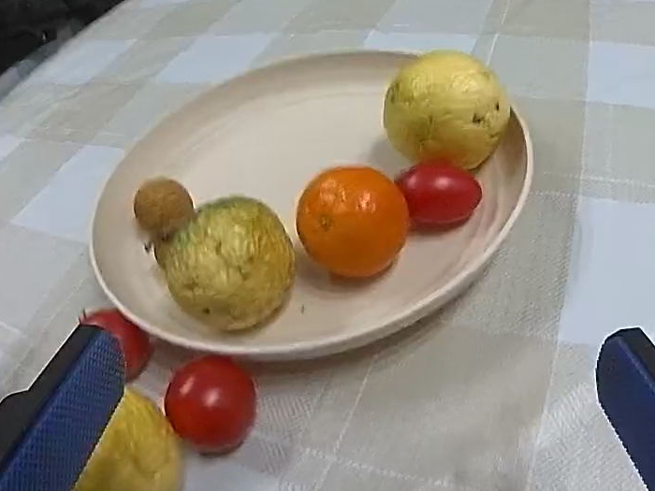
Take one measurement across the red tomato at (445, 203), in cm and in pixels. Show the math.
True size ≈ 3.0 cm
Endpoints: (431, 162), (454, 227)
Size in the image = √((454 - 431)² + (227 - 162)²) = 69 px
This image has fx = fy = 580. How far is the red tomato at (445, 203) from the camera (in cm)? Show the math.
Depth = focal length × true size / size in the image = 580 × 3.0 / 69 = 25.2 cm
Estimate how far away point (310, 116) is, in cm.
33.6
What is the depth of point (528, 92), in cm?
33.1
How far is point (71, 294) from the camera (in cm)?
26.2
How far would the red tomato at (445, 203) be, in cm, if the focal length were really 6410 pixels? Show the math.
Depth = focal length × true size / size in the image = 6410 × 3.0 / 69 = 278.7 cm
